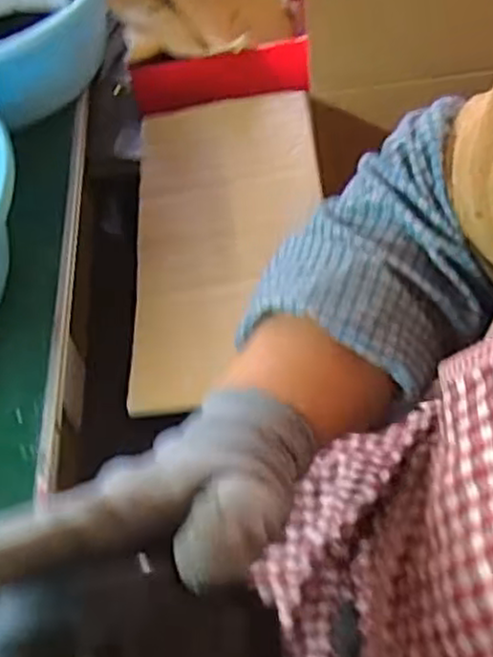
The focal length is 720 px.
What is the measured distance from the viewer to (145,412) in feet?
2.088

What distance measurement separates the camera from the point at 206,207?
30.39 inches

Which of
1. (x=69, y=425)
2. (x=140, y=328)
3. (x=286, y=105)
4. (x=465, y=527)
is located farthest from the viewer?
(x=286, y=105)

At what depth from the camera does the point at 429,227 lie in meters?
0.362

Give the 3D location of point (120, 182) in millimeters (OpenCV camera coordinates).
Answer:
(-169, -196, 947)

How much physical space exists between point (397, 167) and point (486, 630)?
0.219m

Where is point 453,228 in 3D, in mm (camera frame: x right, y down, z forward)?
(102, -50, 363)

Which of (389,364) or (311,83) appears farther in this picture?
(311,83)

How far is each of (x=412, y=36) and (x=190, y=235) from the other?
354 millimetres

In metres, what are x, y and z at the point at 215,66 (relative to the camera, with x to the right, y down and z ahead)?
(-0.038, -0.321, 0.862)

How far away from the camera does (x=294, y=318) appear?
35.2 centimetres

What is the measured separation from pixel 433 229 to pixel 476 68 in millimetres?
568

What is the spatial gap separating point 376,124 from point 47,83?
0.397m

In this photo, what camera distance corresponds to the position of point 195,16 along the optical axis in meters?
0.956

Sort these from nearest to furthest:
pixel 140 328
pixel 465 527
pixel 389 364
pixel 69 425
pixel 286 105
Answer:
1. pixel 465 527
2. pixel 389 364
3. pixel 140 328
4. pixel 69 425
5. pixel 286 105

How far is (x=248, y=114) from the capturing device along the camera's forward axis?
2.752 ft

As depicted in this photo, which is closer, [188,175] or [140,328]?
[140,328]

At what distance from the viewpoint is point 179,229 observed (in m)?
0.761

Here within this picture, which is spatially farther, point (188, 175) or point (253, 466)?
point (188, 175)

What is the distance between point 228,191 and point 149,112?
0.167 m

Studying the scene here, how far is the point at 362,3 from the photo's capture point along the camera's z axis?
0.799 meters

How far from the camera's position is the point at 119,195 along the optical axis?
93.7 cm

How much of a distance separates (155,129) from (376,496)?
54.1 centimetres
